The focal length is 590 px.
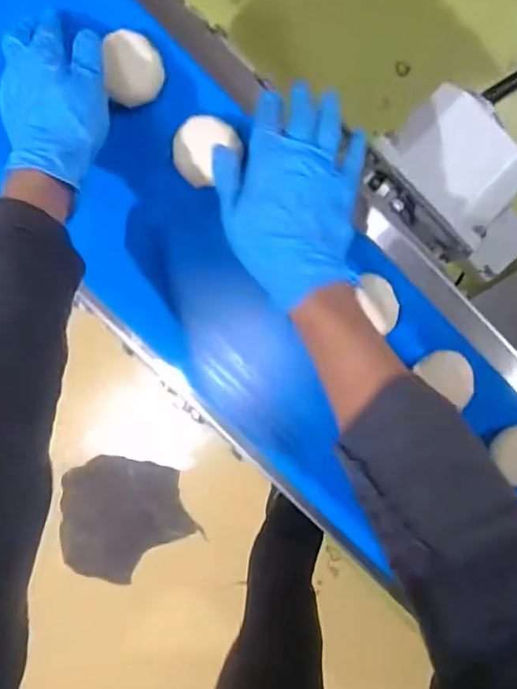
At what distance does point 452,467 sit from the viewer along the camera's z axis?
0.318 metres

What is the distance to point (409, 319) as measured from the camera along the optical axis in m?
0.514

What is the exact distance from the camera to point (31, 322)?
0.345 metres

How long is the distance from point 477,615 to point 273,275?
24.0cm

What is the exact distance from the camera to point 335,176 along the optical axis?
0.429m

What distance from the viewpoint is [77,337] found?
1286 mm

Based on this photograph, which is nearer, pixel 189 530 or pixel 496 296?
pixel 496 296

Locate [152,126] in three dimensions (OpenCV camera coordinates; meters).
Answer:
(-0.085, -0.175, 0.513)

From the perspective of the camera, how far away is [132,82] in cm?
50.2

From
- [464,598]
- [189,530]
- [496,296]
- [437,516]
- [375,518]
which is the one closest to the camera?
[464,598]

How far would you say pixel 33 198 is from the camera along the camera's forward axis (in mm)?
402

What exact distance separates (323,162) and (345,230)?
0.049 m

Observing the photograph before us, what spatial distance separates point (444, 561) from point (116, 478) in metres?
1.045

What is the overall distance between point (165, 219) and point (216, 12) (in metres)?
0.809

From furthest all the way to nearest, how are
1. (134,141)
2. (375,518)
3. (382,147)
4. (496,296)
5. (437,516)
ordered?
(496,296)
(382,147)
(134,141)
(375,518)
(437,516)

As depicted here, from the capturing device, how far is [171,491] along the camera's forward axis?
1.247 metres

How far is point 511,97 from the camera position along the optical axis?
1.099 m

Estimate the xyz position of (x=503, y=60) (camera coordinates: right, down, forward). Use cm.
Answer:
(46.6, -53.2, 115.1)

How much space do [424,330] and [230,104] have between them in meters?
0.251

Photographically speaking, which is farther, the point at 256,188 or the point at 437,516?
the point at 256,188

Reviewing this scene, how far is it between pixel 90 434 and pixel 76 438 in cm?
2.9

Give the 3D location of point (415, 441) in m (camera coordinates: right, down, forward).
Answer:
(0.092, 0.057, 0.335)

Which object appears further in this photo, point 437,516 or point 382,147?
point 382,147
